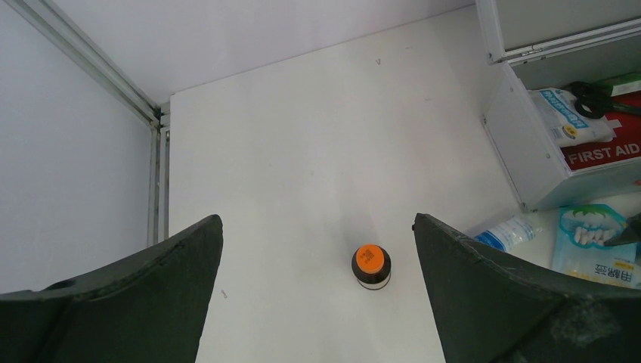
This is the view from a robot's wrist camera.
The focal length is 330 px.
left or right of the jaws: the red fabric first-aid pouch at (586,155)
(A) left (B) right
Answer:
B
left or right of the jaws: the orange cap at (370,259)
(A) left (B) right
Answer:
B
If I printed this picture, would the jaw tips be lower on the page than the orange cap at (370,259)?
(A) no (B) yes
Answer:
A
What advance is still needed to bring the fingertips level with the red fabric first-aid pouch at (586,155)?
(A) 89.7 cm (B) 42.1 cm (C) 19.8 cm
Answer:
C
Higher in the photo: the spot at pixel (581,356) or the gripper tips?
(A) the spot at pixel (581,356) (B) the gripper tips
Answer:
B
